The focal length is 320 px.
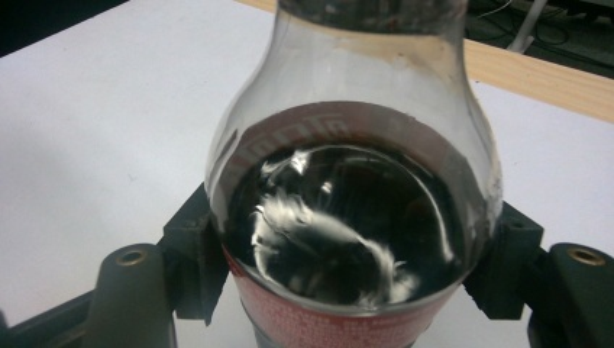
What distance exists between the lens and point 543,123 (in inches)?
8.78

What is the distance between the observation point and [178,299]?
2.92 inches

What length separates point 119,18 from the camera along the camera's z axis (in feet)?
1.195

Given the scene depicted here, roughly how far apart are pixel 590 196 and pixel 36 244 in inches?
12.91

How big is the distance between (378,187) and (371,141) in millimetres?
10

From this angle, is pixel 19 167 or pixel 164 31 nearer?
pixel 19 167

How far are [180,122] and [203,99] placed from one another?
3.0 cm

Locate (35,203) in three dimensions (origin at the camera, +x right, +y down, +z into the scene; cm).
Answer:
(-17.5, 2.0, 20.2)

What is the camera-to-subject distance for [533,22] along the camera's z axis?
50.14 inches

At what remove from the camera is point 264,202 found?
0.223 ft

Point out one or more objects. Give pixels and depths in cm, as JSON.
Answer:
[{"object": "cola bottle", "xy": [346, 239], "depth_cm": 6.3}]

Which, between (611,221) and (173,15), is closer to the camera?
(611,221)

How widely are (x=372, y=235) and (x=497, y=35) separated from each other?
1.702 metres

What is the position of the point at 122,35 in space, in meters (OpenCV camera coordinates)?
(-0.199, -0.149, 0.337)

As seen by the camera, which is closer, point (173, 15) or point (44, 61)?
point (44, 61)

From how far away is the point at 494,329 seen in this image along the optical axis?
0.470 feet

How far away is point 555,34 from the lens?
4.573 ft

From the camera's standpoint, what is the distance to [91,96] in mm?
271
